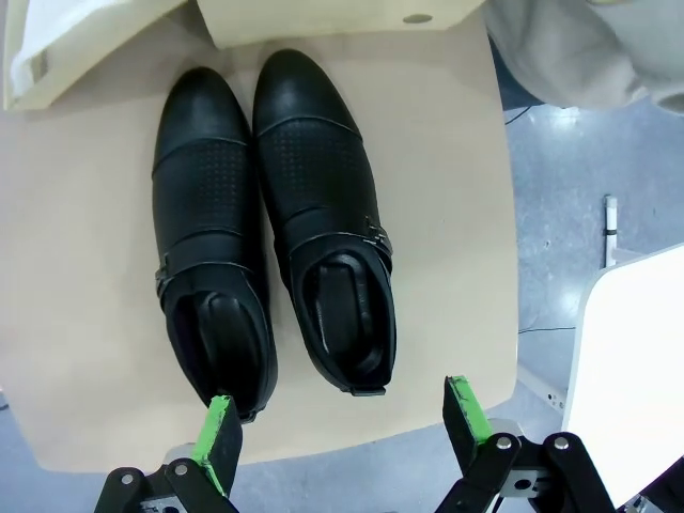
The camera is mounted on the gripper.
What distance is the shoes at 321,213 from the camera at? 9.7 inches
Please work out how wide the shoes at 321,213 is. 3.1 inches
